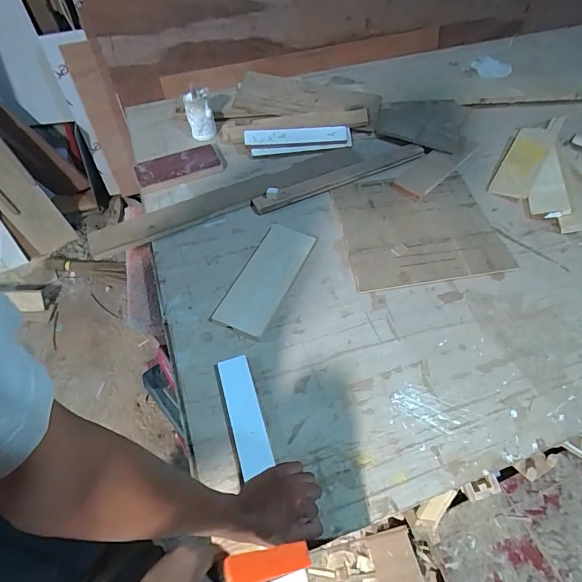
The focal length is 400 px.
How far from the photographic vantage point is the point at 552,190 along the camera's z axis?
2.786 ft

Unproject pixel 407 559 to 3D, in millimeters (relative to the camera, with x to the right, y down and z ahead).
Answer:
(299, 691, 1021)

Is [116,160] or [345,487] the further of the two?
[116,160]

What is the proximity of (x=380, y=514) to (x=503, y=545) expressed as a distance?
2.286 ft

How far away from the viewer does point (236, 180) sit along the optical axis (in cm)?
90.2

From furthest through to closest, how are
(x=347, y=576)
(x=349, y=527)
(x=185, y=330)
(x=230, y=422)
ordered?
1. (x=347, y=576)
2. (x=185, y=330)
3. (x=230, y=422)
4. (x=349, y=527)

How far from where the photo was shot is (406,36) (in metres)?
1.620

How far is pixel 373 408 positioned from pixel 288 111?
2.456 feet

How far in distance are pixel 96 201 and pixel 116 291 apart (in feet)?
1.544

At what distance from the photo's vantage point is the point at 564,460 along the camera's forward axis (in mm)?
1099

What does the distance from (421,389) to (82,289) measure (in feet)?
4.667

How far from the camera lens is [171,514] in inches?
14.91

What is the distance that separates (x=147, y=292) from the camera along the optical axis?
2.764 feet

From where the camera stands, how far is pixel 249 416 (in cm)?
60.0

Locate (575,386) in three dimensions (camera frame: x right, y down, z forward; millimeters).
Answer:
(458, 154, 633)

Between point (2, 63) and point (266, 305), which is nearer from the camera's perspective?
point (266, 305)

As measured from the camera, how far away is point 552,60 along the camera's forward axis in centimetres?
117.6

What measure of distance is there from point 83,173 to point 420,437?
169.6cm

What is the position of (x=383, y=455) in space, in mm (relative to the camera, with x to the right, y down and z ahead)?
(137, 242, 584)

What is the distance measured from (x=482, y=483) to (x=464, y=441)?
59.2 cm

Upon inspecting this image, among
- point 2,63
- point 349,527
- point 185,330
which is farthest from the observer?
point 2,63

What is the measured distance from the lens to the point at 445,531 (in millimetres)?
1014
